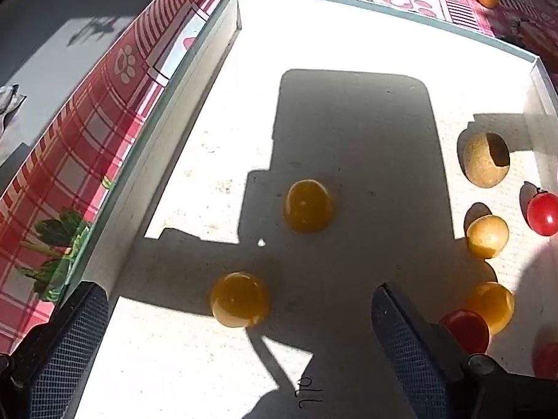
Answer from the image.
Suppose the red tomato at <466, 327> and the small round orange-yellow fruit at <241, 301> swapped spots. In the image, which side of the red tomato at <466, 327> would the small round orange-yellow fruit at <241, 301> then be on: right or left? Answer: right
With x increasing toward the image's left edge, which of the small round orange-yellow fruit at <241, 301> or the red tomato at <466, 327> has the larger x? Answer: the small round orange-yellow fruit
